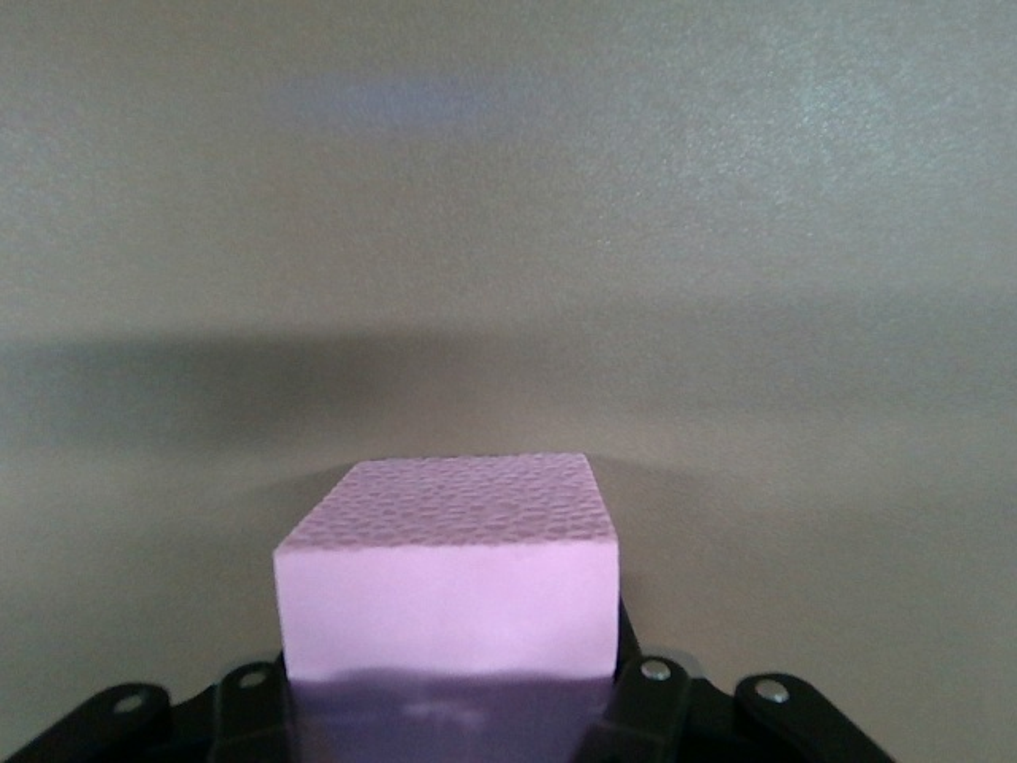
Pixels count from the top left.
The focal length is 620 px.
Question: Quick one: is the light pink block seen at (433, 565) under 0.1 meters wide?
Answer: Yes

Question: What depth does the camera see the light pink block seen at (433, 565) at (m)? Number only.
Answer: 0.104

